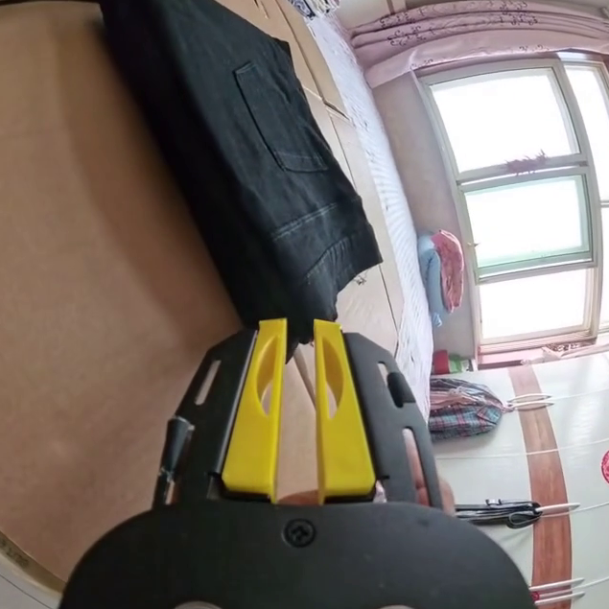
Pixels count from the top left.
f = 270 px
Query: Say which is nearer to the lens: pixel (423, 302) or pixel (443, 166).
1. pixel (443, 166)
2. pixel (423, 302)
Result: 2. pixel (423, 302)
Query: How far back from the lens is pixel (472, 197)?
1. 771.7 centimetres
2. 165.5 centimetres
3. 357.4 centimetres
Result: 3. 357.4 centimetres
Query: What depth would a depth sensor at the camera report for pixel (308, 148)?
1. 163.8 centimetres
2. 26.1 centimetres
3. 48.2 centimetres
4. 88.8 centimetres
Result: 3. 48.2 centimetres
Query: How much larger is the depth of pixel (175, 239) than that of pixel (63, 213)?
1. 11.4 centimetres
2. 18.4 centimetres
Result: 1. 11.4 centimetres
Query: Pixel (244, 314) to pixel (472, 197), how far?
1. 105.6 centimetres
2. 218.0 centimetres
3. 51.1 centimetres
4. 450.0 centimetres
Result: 4. 450.0 centimetres
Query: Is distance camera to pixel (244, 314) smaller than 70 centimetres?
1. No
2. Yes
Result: 2. Yes
